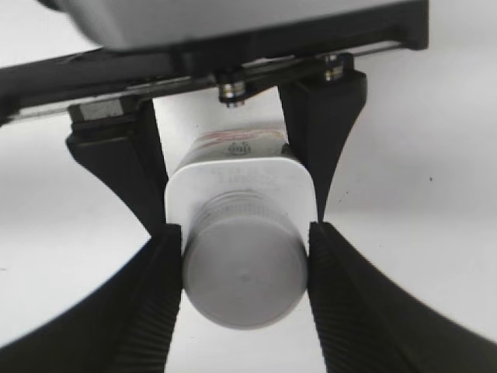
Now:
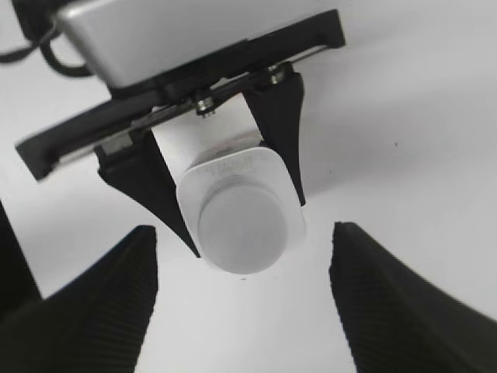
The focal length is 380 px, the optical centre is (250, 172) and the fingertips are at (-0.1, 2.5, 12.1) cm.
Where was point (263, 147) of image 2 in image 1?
[292, 159]
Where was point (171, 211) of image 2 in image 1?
[150, 207]
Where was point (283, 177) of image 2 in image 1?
[309, 210]
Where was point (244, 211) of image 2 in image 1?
[251, 250]
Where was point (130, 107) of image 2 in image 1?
[128, 69]
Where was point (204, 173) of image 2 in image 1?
[209, 175]
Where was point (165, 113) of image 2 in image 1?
[175, 83]
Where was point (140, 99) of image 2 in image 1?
[144, 62]
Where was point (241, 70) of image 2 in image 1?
[289, 52]
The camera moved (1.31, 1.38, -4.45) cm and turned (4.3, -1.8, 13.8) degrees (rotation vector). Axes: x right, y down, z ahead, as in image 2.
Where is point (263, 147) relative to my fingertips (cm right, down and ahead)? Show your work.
Match in image 1: (292, 159)
Lens distortion: small
With the camera's turn undone = (292, 159) rotated by (-4.3, 1.8, -13.8) degrees = (303, 176)
Parallax in x = 303 - 263 = 40 px
Pixels from centre = 303 - 250 = 53 px
Depth = (focal length · move right - pixels from centre · move ahead) / parallax = (380 · 1.31 - 53 · (-4.45)) / 40 = (497.8 - (-235.85)) / 40 = 733.65 / 40 = 18.3 cm
Right of the camera = (x - centre x) · depth / focal length = (263 - 250) · 18.3 / 380 = 0.6 cm
Down from the camera = (y - centre y) · depth / focal length = (147 - 172) · 18.3 / 380 = -1.2 cm
From the fingertips = (right, down, depth) - fingertips = (0.6, -1.2, 18.3) - (-0.1, 2.5, 12.1) = (0.7, -3.7, 6.2) cm
Between the fingers? no
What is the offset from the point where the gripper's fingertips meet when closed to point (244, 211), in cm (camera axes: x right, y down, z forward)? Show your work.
Match in image 1: (251, 250)
Lens distortion: small
With the camera's turn undone = (251, 250) rotated by (-4.3, 1.8, -13.8) degrees = (285, 276)
Parallax in y = 276 - 211 = 65 px
Pixels from centre = 276 - 172 = 104 px
Depth = (focal length · move down - pixels from centre · move ahead) / parallax = (380 · 1.38 - 104 · (-4.45)) / 65 = (524.4 - (-462.8)) / 65 = 987.2 / 65 = 15.2 cm
Right of the camera = (x - centre x) · depth / focal length = (244 - 250) · 15.2 / 380 = -0.2 cm
Down from the camera = (y - centre y) · depth / focal length = (211 - 172) · 15.2 / 380 = 1.6 cm
From the fingertips = (right, down, depth) - fingertips = (-0.2, 1.6, 15.2) - (-0.1, 2.5, 12.1) = (-0.1, -0.9, 3.1) cm
Between the fingers? no
